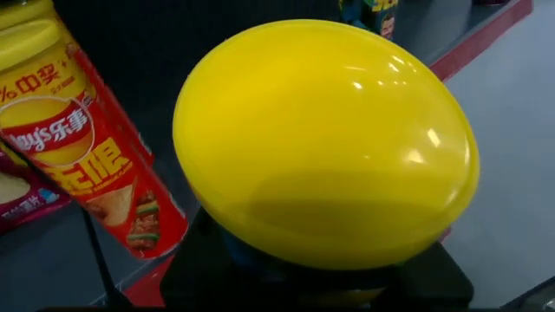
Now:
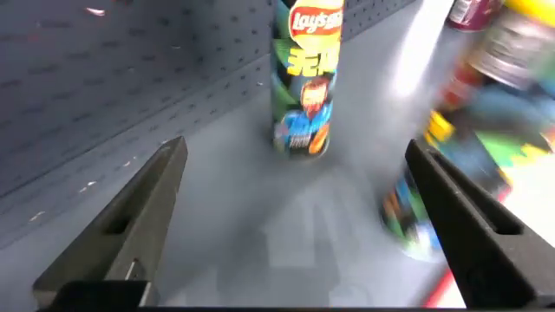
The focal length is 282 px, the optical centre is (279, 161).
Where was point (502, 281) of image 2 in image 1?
on the gripper
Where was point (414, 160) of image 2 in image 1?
on the gripper
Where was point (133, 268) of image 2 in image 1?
on the gripper
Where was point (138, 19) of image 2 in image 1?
out of view
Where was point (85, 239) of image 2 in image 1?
on the gripper
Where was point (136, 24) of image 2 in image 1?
out of view
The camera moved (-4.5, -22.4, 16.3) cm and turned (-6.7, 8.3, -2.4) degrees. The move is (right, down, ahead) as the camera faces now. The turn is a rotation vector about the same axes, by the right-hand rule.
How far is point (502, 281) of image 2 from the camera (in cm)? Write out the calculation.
In image 1: it moves with the camera, so can't triangulate
Estimated depth ~ 7.3 cm
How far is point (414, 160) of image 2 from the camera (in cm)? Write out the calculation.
In image 1: it moves with the camera, so can't triangulate
Estimated depth ~ 12.2 cm
